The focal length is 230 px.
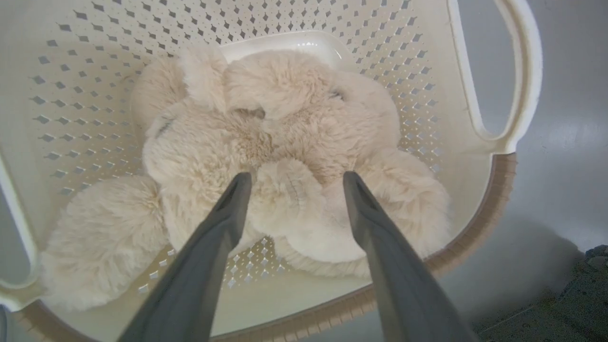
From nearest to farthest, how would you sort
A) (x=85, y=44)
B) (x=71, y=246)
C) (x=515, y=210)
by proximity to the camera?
(x=71, y=246) < (x=85, y=44) < (x=515, y=210)

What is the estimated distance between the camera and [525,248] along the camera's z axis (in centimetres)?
31.8

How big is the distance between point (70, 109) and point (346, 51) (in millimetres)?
251

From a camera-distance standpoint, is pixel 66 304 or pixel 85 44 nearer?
pixel 66 304

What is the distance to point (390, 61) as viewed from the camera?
0.20 metres

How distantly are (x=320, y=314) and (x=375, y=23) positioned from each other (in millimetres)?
225

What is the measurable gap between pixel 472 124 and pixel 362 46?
0.13m

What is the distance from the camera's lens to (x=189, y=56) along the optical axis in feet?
0.45

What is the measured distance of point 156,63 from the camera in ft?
0.72

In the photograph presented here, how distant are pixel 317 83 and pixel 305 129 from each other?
0.111 feet

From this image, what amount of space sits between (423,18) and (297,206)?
0.16 meters

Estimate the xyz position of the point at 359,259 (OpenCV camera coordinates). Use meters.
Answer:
(0.037, 0.059, 0.146)

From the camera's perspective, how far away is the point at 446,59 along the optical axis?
0.15 metres

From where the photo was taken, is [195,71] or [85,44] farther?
[85,44]

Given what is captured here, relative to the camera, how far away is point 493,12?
28.4 centimetres

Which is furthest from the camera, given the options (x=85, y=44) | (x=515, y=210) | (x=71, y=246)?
(x=515, y=210)

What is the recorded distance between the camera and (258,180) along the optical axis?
13.8 centimetres

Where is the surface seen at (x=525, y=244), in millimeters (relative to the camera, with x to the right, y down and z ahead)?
(323, 114, 318)

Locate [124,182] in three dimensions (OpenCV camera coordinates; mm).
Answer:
(-110, 10, 142)

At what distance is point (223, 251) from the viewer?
0.07m

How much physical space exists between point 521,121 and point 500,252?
291 millimetres

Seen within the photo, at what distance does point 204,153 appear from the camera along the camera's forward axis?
5.58 inches

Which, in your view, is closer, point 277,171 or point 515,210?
point 277,171
